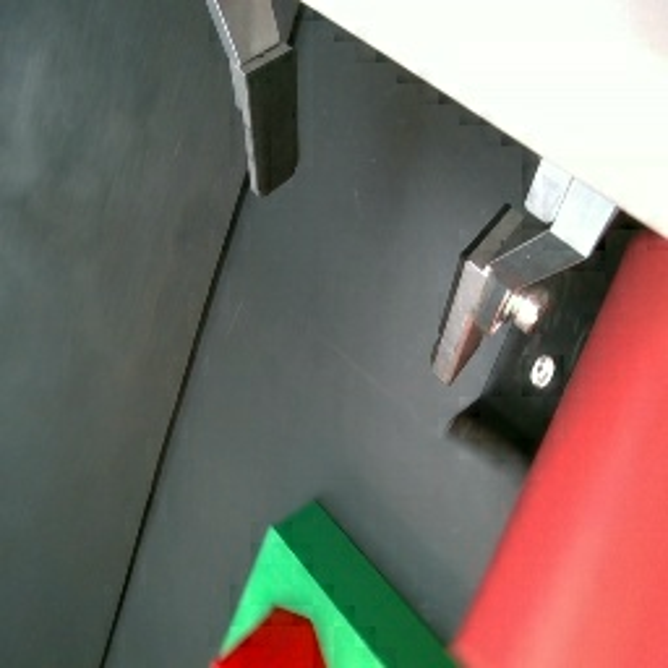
The distance from the camera to the rod seen at x=588, y=497 comes out to 13 centimeters.
The distance from the camera to pixel x=207, y=212 comes out to 31 centimeters.
The distance from the camera to pixel x=191, y=619 comes out to 35 centimeters.
